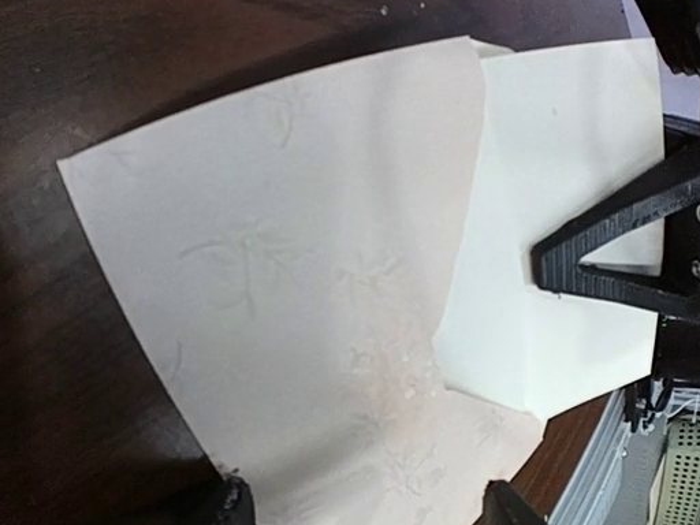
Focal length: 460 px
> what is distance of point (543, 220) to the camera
138 millimetres
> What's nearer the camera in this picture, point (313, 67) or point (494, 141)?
Point (313, 67)
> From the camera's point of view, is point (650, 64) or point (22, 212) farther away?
Point (650, 64)
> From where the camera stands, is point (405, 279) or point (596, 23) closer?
Point (405, 279)
